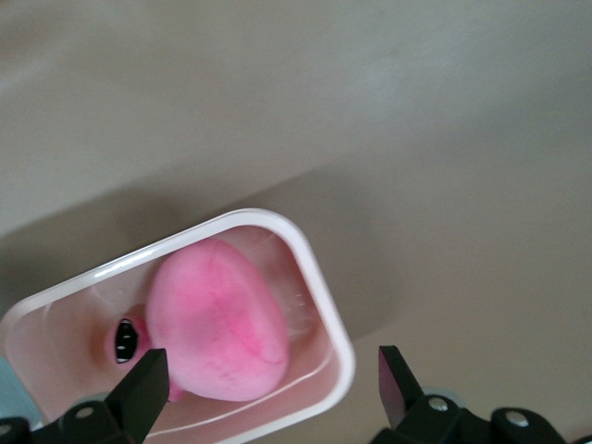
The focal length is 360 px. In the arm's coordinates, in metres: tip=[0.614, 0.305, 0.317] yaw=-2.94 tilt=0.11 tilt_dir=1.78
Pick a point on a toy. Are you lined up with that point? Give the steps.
Toy: at (213, 312)
Going straight down, the gripper lands at: (287, 215)
Offset right in the picture ≈ -0.072 m
Offset up in the picture ≈ -0.068 m
Picture right, in the arm's axes = (cos(yaw), sin(yaw)) = (cos(-2.94), sin(-2.94)) = (-0.980, -0.200)
Picture up, in the arm's axes = (-sin(yaw), cos(yaw)) = (0.200, -0.980)
Move = offset right × picture right + offset up × picture up = -0.072 × (-0.980, -0.200) + (-0.068) × (0.200, -0.980) = (0.057, 0.081) m
New position = tip + move = (0.614, 0.305) + (0.057, 0.081) = (0.671, 0.386) m
Distance to move = √(0.057² + 0.081²) = 0.099 m
Lined up (within 0.02 m)? 0.099 ≥ 0.02, so no
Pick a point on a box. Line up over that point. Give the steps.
Box: at (52, 333)
Going straight down, the gripper lands at: (287, 215)
Offset right in the picture ≈ -0.267 m
Offset up in the picture ≈ -0.114 m
Picture right, in the arm's axes = (cos(yaw), sin(yaw)) = (cos(-2.94), sin(-2.94)) = (-0.980, -0.200)
Picture up, in the arm's axes = (-sin(yaw), cos(yaw)) = (0.200, -0.980)
Move = offset right × picture right + offset up × picture up = -0.267 × (-0.980, -0.200) + (-0.114) × (0.200, -0.980) = (0.239, 0.165) m
New position = tip + move = (0.614, 0.305) + (0.239, 0.165) = (0.853, 0.470) m
Distance to move = √(0.239² + 0.165²) = 0.290 m
Lined up before the move (within 0.02 m)? 0.290 ≥ 0.02, so no
